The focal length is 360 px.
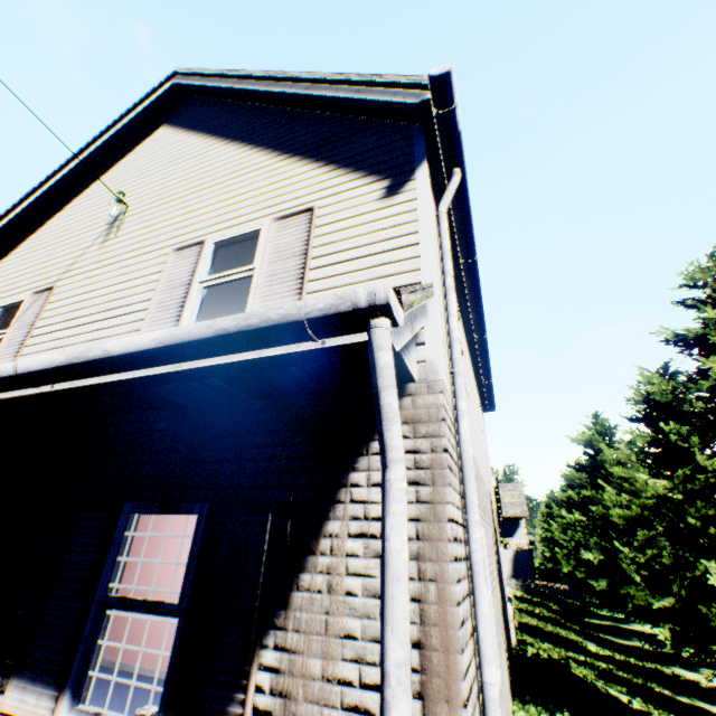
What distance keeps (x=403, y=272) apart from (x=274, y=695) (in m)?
3.43

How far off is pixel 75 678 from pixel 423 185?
553cm

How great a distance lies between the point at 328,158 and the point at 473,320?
4607mm

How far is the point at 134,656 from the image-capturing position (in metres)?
6.91

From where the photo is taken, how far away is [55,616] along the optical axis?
3.18 m

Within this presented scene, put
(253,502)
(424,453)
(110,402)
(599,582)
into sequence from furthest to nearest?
(599,582) > (110,402) > (253,502) > (424,453)

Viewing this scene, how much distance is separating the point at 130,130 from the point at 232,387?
807 centimetres

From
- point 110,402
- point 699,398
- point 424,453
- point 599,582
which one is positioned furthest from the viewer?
point 599,582

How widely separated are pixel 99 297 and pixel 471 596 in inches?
246

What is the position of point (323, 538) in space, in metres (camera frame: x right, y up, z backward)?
(-0.25, -1.35, -2.67)

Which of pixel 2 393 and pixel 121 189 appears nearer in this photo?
pixel 2 393

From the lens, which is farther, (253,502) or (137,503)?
(137,503)

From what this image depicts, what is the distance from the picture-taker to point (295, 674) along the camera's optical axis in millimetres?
2344

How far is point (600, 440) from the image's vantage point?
22.7 metres

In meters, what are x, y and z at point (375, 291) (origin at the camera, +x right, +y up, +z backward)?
(0.08, 0.31, -1.66)

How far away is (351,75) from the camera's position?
15.5 feet

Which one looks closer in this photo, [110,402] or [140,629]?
[110,402]

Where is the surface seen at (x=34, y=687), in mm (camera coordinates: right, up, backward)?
(-2670, -2716, -2951)

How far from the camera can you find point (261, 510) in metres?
2.93

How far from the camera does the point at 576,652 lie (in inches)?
519

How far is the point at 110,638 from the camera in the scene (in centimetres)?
726

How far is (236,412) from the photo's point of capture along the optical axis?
11.5 ft

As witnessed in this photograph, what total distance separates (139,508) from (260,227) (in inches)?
139
